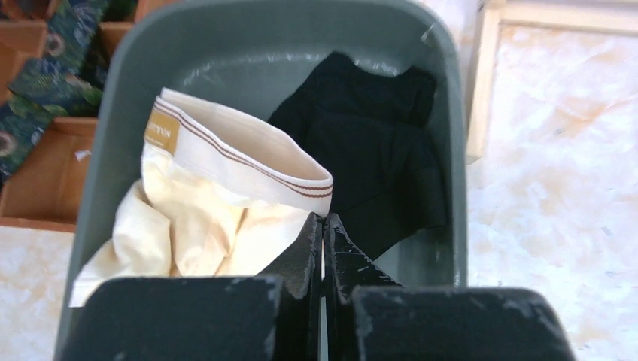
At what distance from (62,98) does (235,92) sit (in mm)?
137

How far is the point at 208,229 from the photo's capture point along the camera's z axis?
0.233 meters

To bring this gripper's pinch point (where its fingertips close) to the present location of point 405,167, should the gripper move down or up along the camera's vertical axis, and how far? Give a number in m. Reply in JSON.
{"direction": "up", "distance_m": 0.028}

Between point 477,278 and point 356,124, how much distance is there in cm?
14.9

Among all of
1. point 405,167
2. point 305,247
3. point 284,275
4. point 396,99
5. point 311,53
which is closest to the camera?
point 284,275

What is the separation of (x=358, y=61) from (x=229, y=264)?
0.196 metres

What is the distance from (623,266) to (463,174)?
154 mm

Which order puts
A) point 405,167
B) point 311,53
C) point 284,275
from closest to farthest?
point 284,275, point 405,167, point 311,53

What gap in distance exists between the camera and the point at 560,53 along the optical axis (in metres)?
0.268

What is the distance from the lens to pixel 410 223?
225 mm

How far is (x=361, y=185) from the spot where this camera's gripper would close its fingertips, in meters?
0.097

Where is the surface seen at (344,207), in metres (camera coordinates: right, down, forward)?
(0.015, 0.020, 0.246)

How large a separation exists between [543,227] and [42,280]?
1.408 feet

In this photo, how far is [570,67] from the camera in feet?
0.871

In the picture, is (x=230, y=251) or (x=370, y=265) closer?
(x=370, y=265)

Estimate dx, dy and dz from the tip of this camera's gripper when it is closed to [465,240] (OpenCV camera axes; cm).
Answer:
(8.5, 1.7, 4.5)

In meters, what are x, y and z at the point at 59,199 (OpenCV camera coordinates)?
(-0.241, 0.018, 0.293)

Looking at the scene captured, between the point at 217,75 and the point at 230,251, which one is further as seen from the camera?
the point at 217,75

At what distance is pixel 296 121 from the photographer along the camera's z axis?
25.7 centimetres

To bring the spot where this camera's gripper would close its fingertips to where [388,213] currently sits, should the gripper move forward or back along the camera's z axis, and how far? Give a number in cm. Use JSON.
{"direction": "forward", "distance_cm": 8.9}

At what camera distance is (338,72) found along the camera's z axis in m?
0.271

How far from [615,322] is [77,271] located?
1.239ft

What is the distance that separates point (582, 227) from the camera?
24.3cm

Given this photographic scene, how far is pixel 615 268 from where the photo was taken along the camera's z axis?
0.236 metres

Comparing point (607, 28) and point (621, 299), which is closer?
point (621, 299)

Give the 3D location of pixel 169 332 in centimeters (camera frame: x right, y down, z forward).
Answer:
(-1.5, 1.5, 3.1)

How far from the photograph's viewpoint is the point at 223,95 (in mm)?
296
